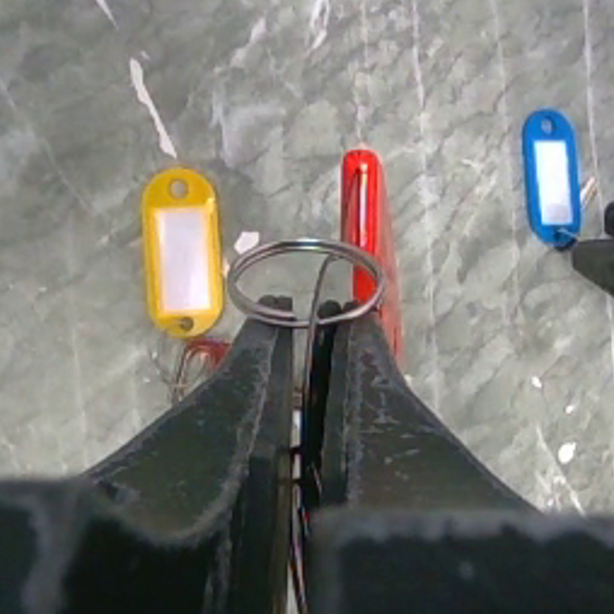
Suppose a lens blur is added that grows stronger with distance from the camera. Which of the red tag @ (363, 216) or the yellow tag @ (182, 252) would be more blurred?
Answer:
The yellow tag
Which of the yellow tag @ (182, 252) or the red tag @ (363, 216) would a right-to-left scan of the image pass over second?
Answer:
The yellow tag
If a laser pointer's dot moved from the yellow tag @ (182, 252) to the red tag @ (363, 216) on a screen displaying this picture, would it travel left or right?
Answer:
Right
